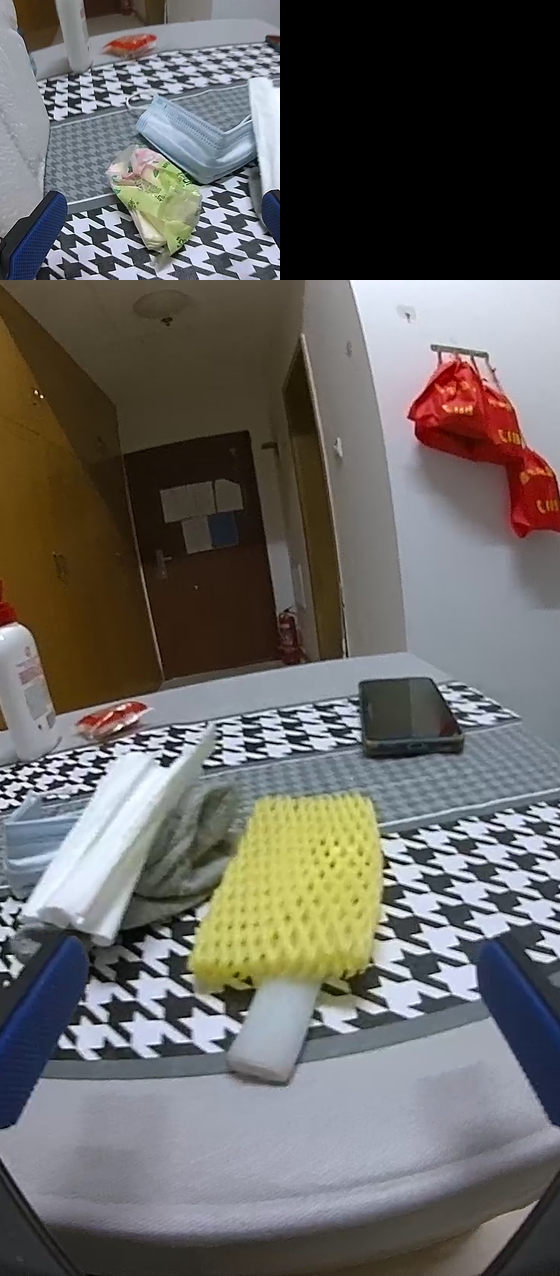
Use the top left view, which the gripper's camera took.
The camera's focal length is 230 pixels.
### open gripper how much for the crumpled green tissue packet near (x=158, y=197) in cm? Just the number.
4.5

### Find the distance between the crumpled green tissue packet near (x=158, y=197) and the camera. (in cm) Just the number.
14.1

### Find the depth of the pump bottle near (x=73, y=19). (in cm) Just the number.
28.2

